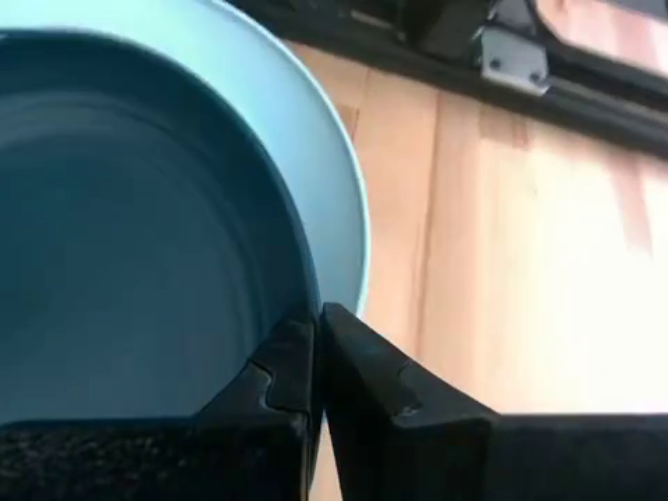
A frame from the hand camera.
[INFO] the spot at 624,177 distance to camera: 351 mm
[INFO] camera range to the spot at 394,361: 77 mm
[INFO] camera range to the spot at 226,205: 143 mm
